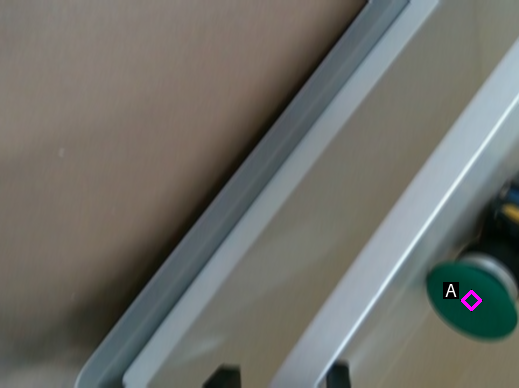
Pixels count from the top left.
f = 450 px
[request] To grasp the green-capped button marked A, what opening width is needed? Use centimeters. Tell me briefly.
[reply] About 3.9 cm across.
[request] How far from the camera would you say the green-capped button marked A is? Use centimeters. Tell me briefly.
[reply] Maybe 18.3 cm.
